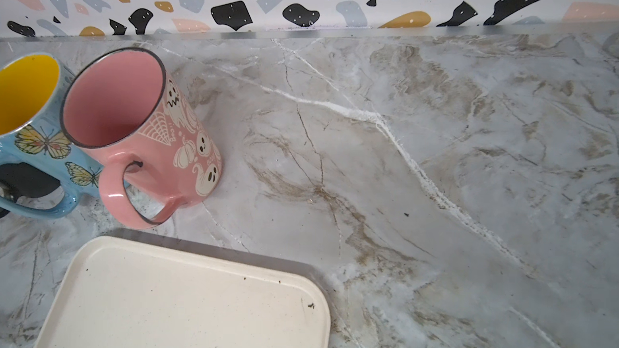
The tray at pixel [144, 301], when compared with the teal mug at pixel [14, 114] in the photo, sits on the right.
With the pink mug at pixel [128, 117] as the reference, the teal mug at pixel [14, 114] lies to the left in the picture.
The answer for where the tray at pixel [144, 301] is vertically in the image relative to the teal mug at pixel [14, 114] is down.
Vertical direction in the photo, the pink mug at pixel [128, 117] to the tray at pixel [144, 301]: down.
